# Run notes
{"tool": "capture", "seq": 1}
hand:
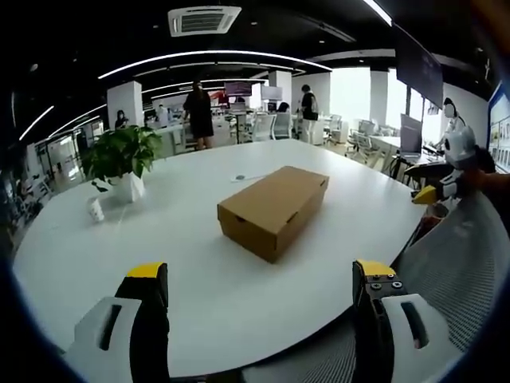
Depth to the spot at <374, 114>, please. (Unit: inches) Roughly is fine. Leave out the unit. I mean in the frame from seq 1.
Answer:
154
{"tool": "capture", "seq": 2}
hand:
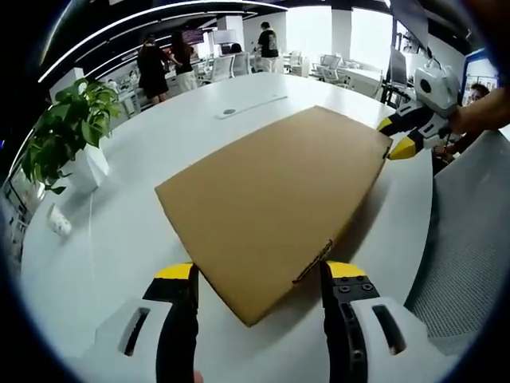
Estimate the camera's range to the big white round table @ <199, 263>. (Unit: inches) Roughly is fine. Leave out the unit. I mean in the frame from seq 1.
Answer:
13
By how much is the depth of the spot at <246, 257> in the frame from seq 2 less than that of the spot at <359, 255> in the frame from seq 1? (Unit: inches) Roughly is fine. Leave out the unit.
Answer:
9
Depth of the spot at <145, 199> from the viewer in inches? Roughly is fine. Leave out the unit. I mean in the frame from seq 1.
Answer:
22
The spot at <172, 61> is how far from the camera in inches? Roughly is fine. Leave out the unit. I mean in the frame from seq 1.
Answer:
136
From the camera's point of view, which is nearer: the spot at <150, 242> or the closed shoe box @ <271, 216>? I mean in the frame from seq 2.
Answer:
closed shoe box @ <271, 216>
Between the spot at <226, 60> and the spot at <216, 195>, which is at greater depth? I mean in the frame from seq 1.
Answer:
spot at <226, 60>
